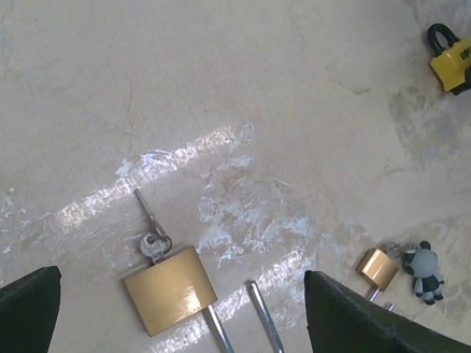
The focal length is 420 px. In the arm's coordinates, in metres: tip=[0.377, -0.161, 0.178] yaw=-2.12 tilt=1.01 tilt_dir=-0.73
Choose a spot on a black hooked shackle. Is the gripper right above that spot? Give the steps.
Black hooked shackle: at (437, 28)
Spot straight below the gripper: (126, 273)
Error right in the picture ≈ 0.297 m
Error up in the picture ≈ 0.241 m
Picture right, in the arm's axes = (cos(yaw), sin(yaw)) = (cos(-2.12), sin(-2.12)) = (-0.522, -0.853)
Picture up, in the arm's axes = (-sin(yaw), cos(yaw)) = (0.853, -0.522)
Move = error right · picture right + error up · picture up = 0.297 · (-0.522, -0.853) + 0.241 · (0.853, -0.522) = (0.051, -0.379) m
New position = tip + move = (0.377, -0.161) + (0.051, -0.379) = (0.428, -0.540) m
Distance to move = √(0.051² + (-0.379)²) = 0.382 m
Lined up (within 0.02 m)? 0.382 ≥ 0.02, so no
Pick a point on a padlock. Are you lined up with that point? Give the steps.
Padlock: at (451, 60)
Spot straight below the gripper: (126, 273)
Error right in the picture ≈ 0.296 m
Error up in the picture ≈ 0.201 m
Picture right, in the arm's axes = (cos(yaw), sin(yaw)) = (cos(-2.12), sin(-2.12)) = (-0.522, -0.853)
Picture up, in the arm's axes = (-sin(yaw), cos(yaw)) = (0.853, -0.522)
Move = error right · picture right + error up · picture up = 0.296 · (-0.522, -0.853) + 0.201 · (0.853, -0.522) = (0.017, -0.357) m
New position = tip + move = (0.377, -0.161) + (0.017, -0.357) = (0.394, -0.518) m
Distance to move = √(0.017² + (-0.357)²) = 0.357 m
Lined up (within 0.02 m)? 0.357 ≥ 0.02, so no
